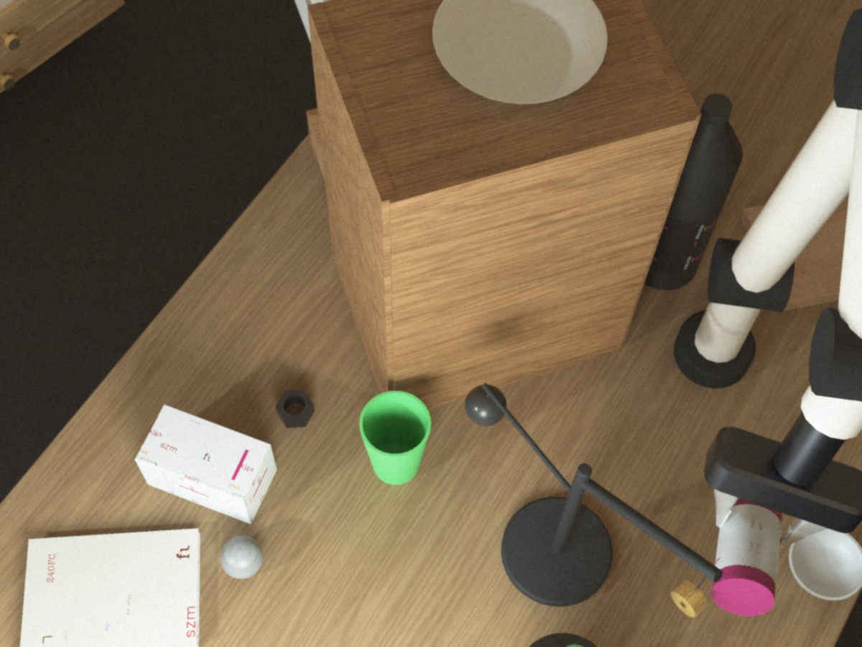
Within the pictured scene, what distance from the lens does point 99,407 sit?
4.768ft

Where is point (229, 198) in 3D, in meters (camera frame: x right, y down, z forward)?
(-0.377, -0.235, 2.339)

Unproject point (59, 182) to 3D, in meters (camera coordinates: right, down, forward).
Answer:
(-0.699, -0.264, 2.348)

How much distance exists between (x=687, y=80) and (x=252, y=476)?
81.1cm

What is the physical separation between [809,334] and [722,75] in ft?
1.31

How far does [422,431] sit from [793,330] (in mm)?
485

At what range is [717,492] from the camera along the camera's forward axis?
1.12 metres

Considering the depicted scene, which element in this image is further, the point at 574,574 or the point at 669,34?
the point at 669,34

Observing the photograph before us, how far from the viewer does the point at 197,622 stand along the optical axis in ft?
4.39

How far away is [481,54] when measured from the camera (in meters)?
1.12

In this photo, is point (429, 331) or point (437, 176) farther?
point (429, 331)

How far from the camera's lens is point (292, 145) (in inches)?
94.36

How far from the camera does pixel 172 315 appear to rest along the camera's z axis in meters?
1.51

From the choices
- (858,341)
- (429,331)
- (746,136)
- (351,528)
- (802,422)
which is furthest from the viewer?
(746,136)

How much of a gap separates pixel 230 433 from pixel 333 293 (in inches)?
9.93

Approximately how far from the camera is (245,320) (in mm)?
1509

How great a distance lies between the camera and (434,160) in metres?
1.07
